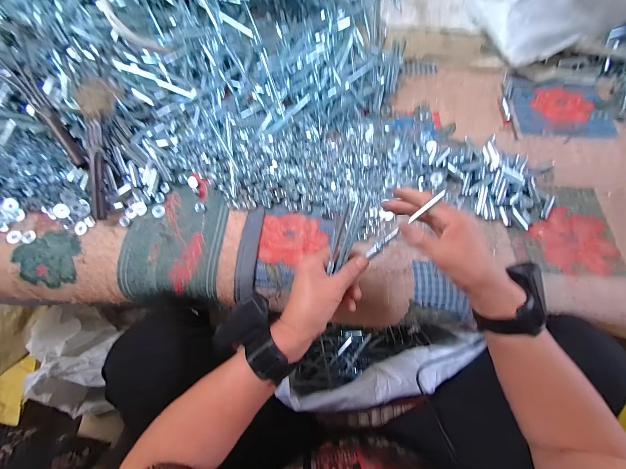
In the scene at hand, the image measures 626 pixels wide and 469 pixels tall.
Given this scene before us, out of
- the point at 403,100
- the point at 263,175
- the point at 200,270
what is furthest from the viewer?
the point at 403,100

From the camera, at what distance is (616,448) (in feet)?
0.879

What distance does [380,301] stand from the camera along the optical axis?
397 millimetres

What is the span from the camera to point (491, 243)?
0.428 m

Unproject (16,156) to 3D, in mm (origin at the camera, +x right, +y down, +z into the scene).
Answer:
(-441, -116, 410)

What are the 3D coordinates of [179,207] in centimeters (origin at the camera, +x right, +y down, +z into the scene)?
(-20.6, -4.2, 42.5)

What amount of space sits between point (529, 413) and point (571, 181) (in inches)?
15.42

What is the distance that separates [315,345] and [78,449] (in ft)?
1.484

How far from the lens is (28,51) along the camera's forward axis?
0.451m

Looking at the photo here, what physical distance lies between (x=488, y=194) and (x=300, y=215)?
0.303m

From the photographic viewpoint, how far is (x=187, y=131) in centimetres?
47.2

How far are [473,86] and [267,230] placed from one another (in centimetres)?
49.0

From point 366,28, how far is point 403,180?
0.367 meters

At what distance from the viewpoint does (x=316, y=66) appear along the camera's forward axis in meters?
0.487

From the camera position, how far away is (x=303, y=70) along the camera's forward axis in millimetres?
487

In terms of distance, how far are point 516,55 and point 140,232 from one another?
2.413 feet

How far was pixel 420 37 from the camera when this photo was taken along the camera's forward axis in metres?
0.571

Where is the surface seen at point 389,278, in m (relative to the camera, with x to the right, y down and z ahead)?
(0.110, 0.064, 0.398)

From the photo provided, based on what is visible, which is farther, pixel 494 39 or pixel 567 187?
pixel 494 39

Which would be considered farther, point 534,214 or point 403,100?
point 403,100

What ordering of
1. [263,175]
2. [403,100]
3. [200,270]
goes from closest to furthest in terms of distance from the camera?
1. [200,270]
2. [263,175]
3. [403,100]

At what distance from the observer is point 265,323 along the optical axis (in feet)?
0.993

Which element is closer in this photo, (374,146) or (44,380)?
(374,146)
